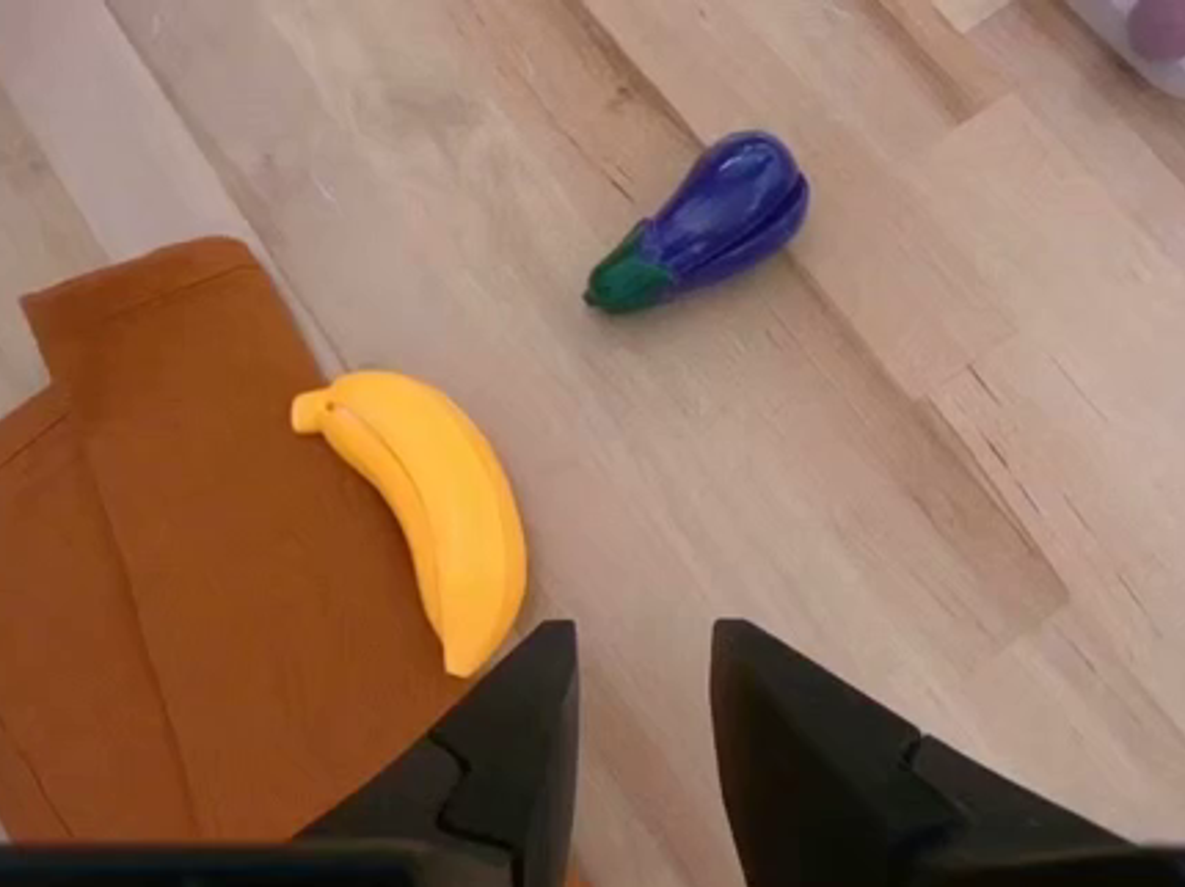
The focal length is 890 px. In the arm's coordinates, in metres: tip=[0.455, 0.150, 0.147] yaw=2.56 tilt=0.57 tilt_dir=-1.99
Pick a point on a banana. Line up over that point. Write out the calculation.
Banana: at (436, 510)
Where the gripper would land: (664, 673)
Error right in the image ≈ -0.063 m
Error up in the image ≈ 0.045 m
Image right, in the arm's axes = (cos(yaw), sin(yaw)) = (cos(2.56), sin(2.56)) = (-0.836, 0.549)
Image up, in the arm's axes = (-sin(yaw), cos(yaw)) = (-0.549, -0.836)
Move = error right × image right + error up × image up = -0.063 × (-0.836, 0.549) + 0.045 × (-0.549, -0.836) = (0.028, -0.072) m
Target = tip + move = (0.455, 0.150) + (0.028, -0.072) = (0.483, 0.078) m
Distance to move = √(0.028² + (-0.072)²) = 0.077 m
Lined up before moving (within 0.02 m)? 0.077 ≥ 0.02, so no
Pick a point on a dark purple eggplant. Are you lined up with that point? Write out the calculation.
Dark purple eggplant: at (706, 218)
Where the gripper would land: (664, 673)
Error right in the image ≈ 0.015 m
Error up in the image ≈ 0.132 m
Image right, in the arm's axes = (cos(yaw), sin(yaw)) = (cos(2.56), sin(2.56)) = (-0.836, 0.549)
Image up, in the arm's axes = (-sin(yaw), cos(yaw)) = (-0.549, -0.836)
Move = error right × image right + error up × image up = 0.015 × (-0.836, 0.549) + 0.132 × (-0.549, -0.836) = (-0.085, -0.102) m
Target = tip + move = (0.455, 0.150) + (-0.085, -0.102) = (0.370, 0.048) m
Distance to move = √((-0.085)² + (-0.102)²) = 0.133 m
Lined up (within 0.02 m)? 0.133 ≥ 0.02, so no
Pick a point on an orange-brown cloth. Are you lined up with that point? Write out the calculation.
Orange-brown cloth: at (108, 662)
Where the gripper would land: (664, 673)
Error right in the image ≈ -0.170 m
Error up in the image ≈ 0.003 m
Image right, in the arm's axes = (cos(yaw), sin(yaw)) = (cos(2.56), sin(2.56)) = (-0.836, 0.549)
Image up, in the arm's axes = (-sin(yaw), cos(yaw)) = (-0.549, -0.836)
Move = error right × image right + error up × image up = -0.170 × (-0.836, 0.549) + 0.003 × (-0.549, -0.836) = (0.140, -0.096) m
Target = tip + move = (0.455, 0.150) + (0.140, -0.096) = (0.595, 0.054) m
Distance to move = √(0.140² + (-0.096)²) = 0.170 m
Lined up (within 0.02 m)? 0.170 ≥ 0.02, so no
